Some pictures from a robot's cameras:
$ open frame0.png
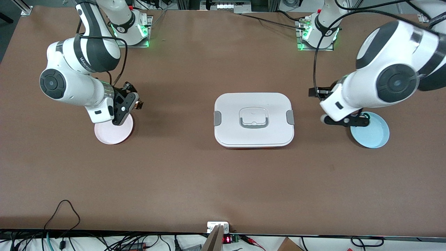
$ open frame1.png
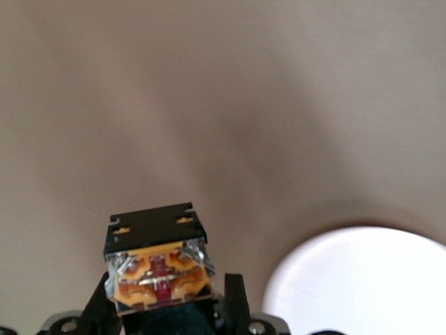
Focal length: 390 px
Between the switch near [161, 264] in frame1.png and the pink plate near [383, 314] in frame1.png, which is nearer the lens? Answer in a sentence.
The switch is the nearer one.
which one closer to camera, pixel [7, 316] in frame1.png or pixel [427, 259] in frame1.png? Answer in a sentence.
It's pixel [427, 259] in frame1.png.
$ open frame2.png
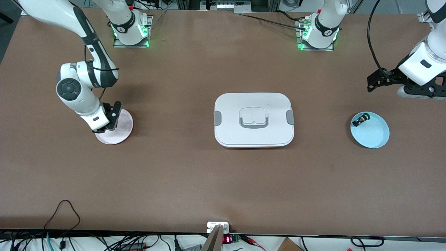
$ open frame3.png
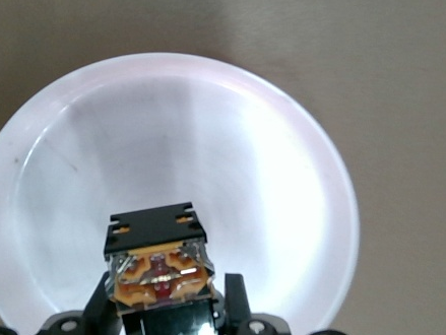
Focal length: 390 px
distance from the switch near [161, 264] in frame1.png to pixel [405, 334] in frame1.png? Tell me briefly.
Around 12.5 in.
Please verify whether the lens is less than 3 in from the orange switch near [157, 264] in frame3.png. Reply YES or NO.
NO
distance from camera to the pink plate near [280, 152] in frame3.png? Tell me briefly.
7.5 in, roughly.
